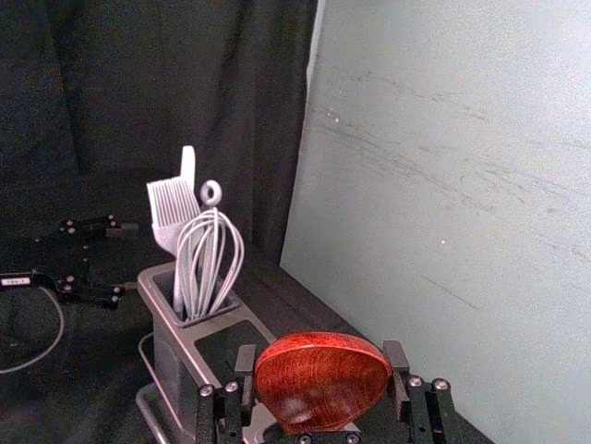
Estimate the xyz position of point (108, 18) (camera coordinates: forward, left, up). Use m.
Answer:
(0.636, 0.329, 0.360)

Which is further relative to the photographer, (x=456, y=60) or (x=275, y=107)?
(x=275, y=107)

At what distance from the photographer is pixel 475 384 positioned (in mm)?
730

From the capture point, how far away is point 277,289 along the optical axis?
0.557 m

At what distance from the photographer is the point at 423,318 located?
77.9cm

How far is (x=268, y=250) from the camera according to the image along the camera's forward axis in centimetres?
103.1

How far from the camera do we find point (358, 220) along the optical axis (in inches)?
33.15

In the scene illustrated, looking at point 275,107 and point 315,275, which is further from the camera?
point 315,275

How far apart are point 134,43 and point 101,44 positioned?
0.187ft

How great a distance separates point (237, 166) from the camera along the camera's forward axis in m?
0.915

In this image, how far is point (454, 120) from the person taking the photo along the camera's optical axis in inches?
25.09

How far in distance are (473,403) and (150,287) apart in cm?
73.9

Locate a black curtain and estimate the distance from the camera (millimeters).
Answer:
[139, 92], 729 millimeters

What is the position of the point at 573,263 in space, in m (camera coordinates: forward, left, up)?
(0.559, -0.433, -0.063)

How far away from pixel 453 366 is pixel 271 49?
775 mm

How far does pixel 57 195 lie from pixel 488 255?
806 millimetres

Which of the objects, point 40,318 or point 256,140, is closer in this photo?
point 40,318

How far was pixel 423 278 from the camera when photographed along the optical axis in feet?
2.481
